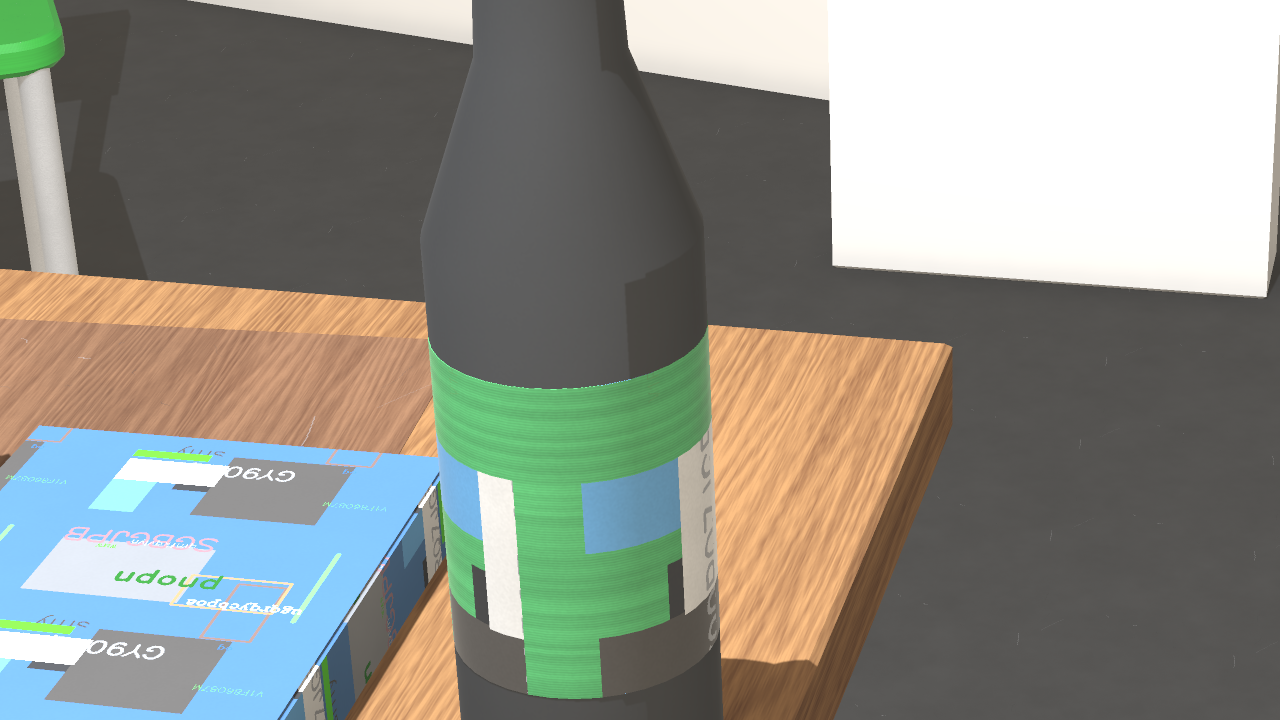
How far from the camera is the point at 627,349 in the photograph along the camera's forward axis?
61.2cm

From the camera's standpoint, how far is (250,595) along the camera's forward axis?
725 millimetres

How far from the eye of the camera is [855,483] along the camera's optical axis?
811 millimetres

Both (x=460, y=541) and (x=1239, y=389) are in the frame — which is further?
(x=1239, y=389)

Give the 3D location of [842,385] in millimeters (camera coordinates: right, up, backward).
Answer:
(59, -7, -865)

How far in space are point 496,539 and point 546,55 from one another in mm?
107

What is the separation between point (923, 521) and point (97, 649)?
195.9cm

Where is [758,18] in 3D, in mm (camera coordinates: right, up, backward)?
(141, 408, -3559)

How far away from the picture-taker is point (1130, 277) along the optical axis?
3031mm

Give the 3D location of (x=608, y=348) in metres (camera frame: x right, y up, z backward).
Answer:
(-0.006, 0.002, -0.610)

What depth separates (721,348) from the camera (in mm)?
890

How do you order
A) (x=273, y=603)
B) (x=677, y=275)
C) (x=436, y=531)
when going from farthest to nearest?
(x=436, y=531)
(x=273, y=603)
(x=677, y=275)

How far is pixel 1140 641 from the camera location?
2431 mm

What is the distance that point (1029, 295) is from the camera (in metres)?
3.038

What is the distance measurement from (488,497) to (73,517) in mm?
176

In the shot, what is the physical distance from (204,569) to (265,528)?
0.024 metres

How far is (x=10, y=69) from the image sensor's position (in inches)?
98.17

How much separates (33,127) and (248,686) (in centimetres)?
190.8

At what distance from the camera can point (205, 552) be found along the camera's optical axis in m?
0.745

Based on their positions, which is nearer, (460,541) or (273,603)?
(460,541)

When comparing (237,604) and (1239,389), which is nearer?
(237,604)

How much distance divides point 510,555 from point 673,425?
0.045 meters

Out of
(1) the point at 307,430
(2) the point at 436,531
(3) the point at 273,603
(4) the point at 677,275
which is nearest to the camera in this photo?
(4) the point at 677,275
